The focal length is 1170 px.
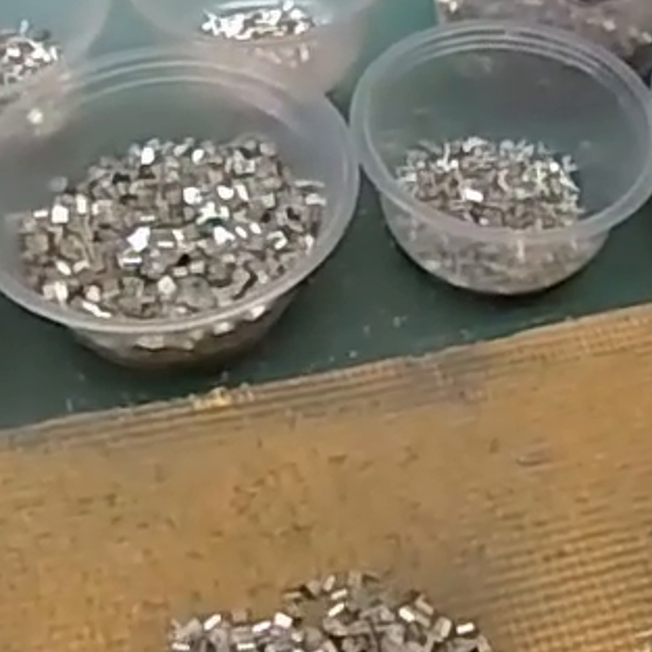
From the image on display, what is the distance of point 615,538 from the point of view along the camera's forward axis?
38.9 cm

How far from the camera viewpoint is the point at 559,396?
420mm

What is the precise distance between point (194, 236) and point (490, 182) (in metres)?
0.122

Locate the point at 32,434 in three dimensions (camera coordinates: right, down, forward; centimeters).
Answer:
(-10.1, 3.7, 41.3)

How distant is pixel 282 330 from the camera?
447mm

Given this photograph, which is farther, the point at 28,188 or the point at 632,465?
the point at 28,188

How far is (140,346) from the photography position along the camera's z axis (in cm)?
40.8

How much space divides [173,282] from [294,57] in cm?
16.1

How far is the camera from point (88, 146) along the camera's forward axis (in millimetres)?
472

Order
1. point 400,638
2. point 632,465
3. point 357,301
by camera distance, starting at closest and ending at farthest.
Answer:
point 400,638 < point 632,465 < point 357,301

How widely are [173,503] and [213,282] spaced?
77 millimetres

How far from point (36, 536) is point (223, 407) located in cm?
7.5

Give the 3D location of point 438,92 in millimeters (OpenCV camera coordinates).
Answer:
(52, -107, 530)

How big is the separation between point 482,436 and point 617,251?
0.110 meters

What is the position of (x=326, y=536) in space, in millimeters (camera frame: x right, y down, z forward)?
(0, 69, 395)

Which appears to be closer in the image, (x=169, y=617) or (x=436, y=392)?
(x=169, y=617)

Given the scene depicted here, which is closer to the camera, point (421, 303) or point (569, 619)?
point (569, 619)

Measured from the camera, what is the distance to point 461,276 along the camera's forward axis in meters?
0.447

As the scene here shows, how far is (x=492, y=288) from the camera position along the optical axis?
445mm

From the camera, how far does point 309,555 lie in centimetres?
39.1

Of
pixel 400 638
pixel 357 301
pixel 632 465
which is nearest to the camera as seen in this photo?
pixel 400 638

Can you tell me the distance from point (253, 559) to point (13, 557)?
0.249ft

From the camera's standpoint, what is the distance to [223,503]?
0.401m
